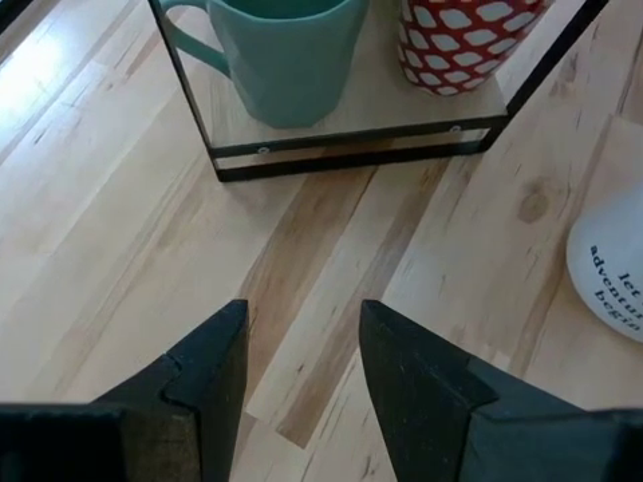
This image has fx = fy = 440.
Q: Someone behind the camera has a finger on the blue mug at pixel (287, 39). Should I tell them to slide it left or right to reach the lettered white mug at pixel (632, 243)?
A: Right.
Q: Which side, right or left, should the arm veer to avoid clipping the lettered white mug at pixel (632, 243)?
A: Left.
